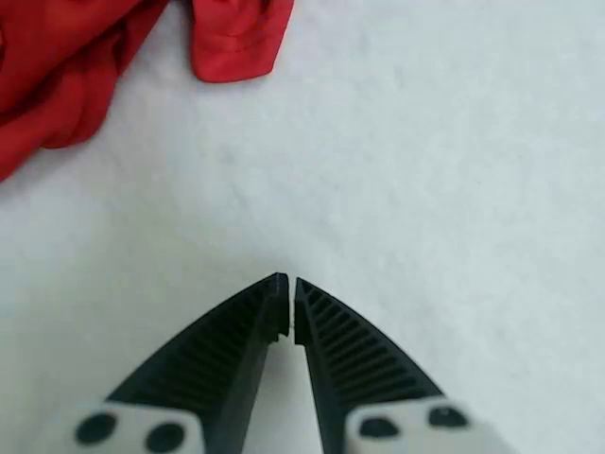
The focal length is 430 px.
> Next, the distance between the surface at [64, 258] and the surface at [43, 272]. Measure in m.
about 0.010 metres
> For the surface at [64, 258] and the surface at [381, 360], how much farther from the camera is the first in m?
about 0.068 metres
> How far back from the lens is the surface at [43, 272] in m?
about 0.164 metres
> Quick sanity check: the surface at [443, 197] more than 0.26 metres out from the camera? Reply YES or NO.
NO
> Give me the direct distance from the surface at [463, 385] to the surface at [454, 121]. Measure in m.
about 0.101 metres
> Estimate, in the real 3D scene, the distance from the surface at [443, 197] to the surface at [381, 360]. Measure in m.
about 0.088 metres
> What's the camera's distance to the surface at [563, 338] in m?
about 0.158 metres
